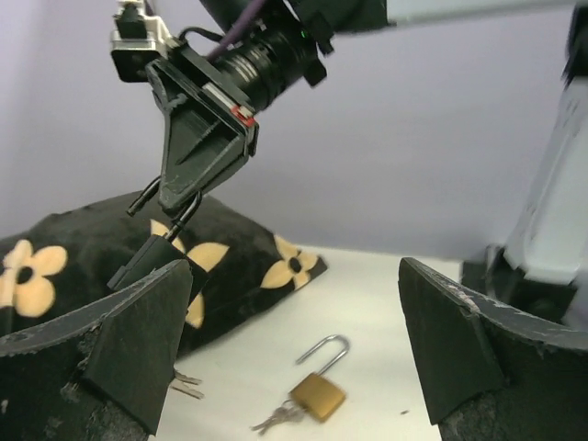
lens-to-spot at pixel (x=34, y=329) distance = 8.3cm
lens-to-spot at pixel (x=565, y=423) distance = 6.0cm
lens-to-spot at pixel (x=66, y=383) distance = 6.9cm
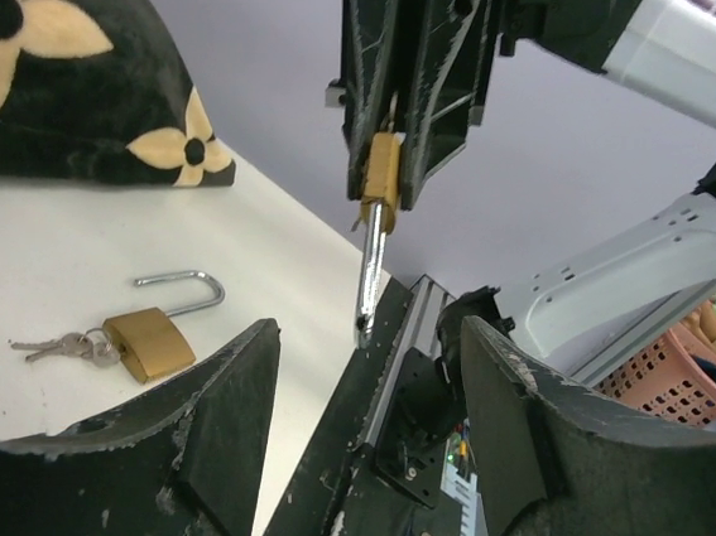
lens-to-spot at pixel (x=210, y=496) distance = 8.6cm
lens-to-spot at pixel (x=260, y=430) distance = 12.4cm
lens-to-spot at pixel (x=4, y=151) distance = 39.5cm
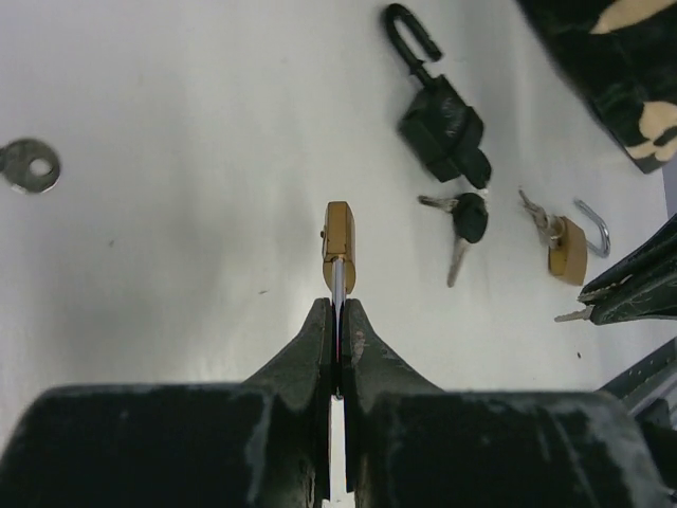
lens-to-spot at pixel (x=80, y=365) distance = 15.1cm
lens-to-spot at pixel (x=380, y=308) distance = 24.5cm
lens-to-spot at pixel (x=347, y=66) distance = 24.4cm
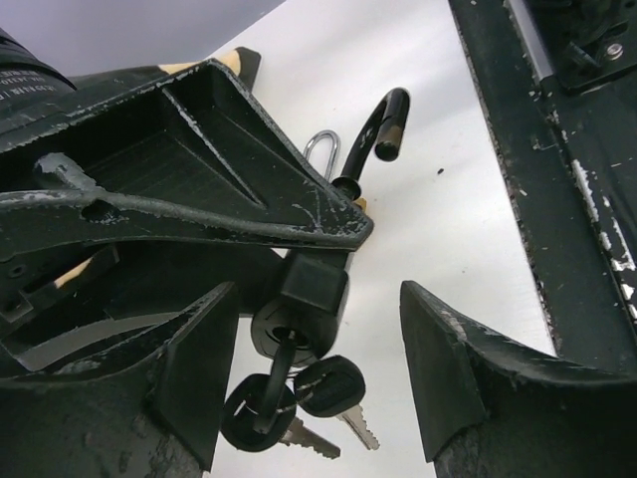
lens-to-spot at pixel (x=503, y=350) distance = 8.1cm
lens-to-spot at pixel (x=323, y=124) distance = 42.2cm
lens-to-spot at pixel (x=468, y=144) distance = 32.2cm
